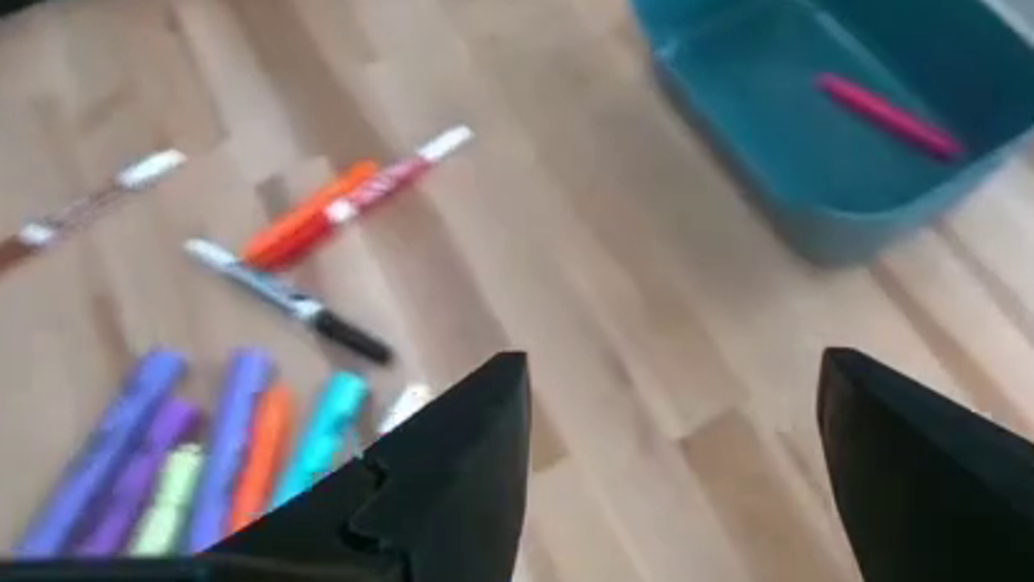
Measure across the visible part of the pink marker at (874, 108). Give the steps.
True span ≈ 9.1 cm
Edge pixels: (818, 77), (960, 156)
Span in pixels = √((960 − 818)² + (156 − 77)²) = 162 px
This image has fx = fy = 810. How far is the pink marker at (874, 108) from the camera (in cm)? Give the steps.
Depth = focal length × true span / span in pixels = 810 × 9.1 / 162 = 45.5 cm
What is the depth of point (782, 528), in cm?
36.6
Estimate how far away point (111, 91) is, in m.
0.509
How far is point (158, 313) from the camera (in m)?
0.434
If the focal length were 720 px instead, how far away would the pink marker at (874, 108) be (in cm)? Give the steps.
Depth = focal length × true span / span in pixels = 720 × 9.1 / 162 = 40.4 cm
